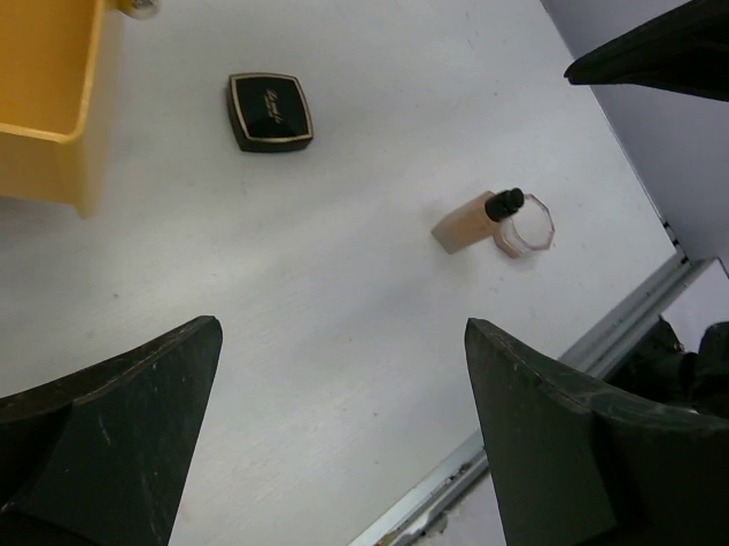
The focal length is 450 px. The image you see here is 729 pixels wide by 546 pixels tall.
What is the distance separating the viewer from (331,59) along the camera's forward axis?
17.74 inches

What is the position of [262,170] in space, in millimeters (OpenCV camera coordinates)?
(-88, -88, 385)

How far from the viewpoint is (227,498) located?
310 millimetres

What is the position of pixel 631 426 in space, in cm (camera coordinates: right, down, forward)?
(3.6, 2.1, 6.0)

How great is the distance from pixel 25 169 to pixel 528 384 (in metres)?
0.205

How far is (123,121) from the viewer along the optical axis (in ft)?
1.123

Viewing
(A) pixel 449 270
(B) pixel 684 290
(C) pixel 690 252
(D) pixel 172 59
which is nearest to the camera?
(D) pixel 172 59

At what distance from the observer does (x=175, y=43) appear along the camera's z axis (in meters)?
0.378

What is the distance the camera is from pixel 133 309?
1.027 ft

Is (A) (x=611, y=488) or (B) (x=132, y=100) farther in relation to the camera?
(B) (x=132, y=100)

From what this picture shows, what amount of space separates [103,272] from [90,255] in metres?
0.015

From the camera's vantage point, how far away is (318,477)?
0.343 meters

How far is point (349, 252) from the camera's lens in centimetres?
40.5

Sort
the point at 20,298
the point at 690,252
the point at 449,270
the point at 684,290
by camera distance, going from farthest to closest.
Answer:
1. the point at 690,252
2. the point at 684,290
3. the point at 449,270
4. the point at 20,298

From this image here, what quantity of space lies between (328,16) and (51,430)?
48.9 cm

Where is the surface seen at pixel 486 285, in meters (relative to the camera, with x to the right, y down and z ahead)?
(0.126, 0.013, 0.468)

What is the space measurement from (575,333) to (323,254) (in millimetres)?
312

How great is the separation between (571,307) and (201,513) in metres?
0.429

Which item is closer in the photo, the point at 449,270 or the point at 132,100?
the point at 132,100

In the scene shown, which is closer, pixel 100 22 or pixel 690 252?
pixel 100 22

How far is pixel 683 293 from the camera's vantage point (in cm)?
62.2

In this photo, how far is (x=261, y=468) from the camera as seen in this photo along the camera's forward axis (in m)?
0.325

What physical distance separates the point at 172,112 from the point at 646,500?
1.290ft
